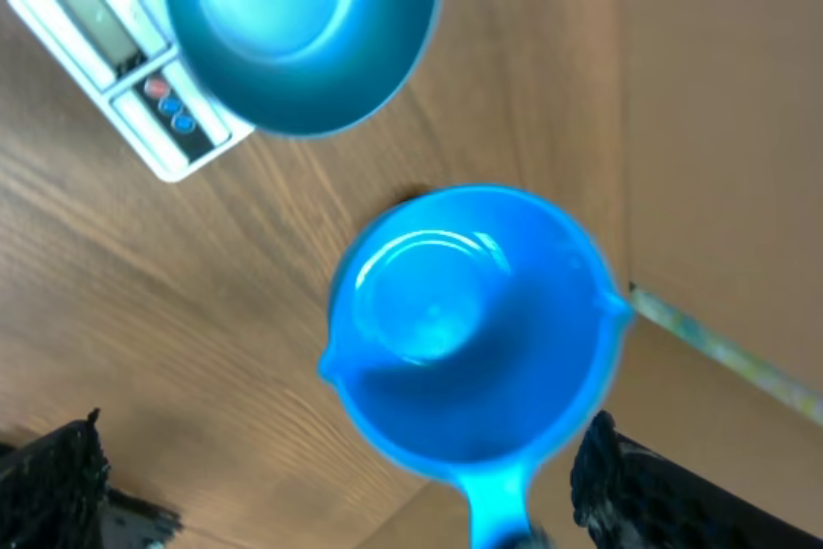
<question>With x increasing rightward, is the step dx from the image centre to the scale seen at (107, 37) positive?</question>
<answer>no</answer>
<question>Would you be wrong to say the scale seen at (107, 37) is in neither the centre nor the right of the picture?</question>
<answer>no</answer>
